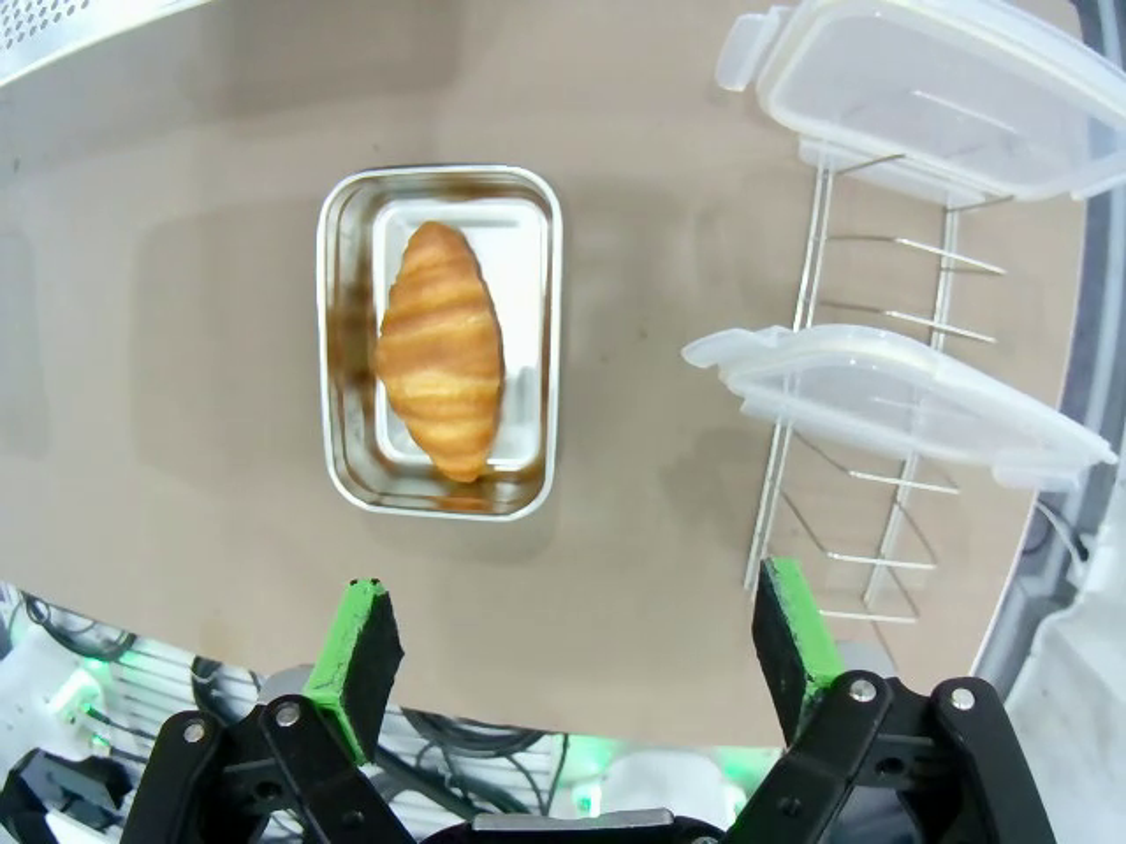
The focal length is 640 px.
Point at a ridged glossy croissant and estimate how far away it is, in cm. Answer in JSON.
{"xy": [440, 364], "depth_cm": 32.9}
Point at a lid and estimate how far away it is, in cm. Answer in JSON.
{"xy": [991, 101], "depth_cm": 20.9}
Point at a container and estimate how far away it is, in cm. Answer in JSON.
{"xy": [502, 206], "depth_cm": 35.1}
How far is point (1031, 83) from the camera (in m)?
0.18
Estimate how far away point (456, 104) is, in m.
0.34
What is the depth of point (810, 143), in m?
0.31
